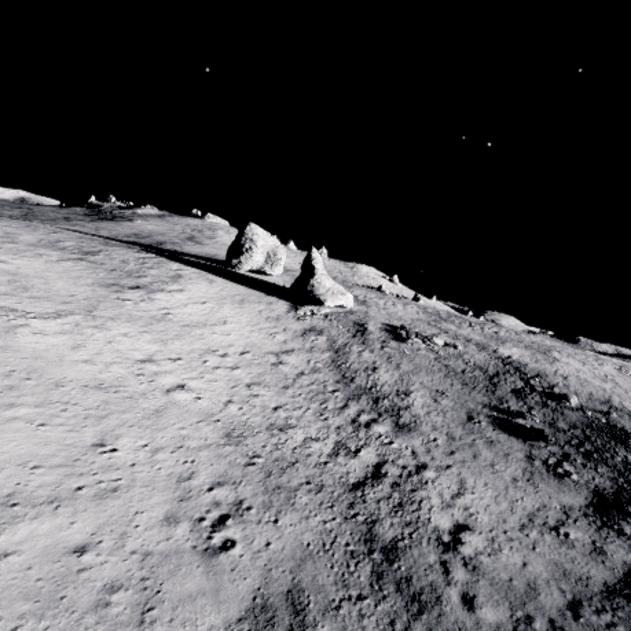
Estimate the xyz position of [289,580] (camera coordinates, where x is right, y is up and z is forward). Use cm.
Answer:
(-82, -786, 1342)

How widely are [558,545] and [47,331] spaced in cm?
2682

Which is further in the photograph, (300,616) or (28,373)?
(28,373)

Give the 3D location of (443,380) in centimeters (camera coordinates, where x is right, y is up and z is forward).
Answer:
(1021, -521, 3669)

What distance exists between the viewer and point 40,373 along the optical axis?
64.4 feet

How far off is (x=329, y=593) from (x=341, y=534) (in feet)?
11.0

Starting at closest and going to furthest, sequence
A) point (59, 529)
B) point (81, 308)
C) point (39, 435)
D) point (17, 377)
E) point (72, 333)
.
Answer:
point (59, 529), point (39, 435), point (17, 377), point (72, 333), point (81, 308)

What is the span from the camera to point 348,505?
1880 centimetres

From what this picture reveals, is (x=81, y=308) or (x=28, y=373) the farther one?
(x=81, y=308)

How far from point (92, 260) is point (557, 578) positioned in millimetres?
39801

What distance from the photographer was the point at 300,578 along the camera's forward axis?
44.9ft

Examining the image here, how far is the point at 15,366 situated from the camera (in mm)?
19229

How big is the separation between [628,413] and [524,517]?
21156 millimetres

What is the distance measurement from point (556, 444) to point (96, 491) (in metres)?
27.3

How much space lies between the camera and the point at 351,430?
26006 millimetres

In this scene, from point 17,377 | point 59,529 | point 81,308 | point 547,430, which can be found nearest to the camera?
point 59,529

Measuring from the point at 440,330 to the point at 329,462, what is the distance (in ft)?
105

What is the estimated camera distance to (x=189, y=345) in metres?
29.7

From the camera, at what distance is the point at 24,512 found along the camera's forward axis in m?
12.0

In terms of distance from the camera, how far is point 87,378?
2094 centimetres

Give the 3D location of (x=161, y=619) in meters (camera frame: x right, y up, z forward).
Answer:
(-3.68, -7.19, 10.54)

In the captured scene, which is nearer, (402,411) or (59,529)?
(59,529)

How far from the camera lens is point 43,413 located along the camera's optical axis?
1698 centimetres
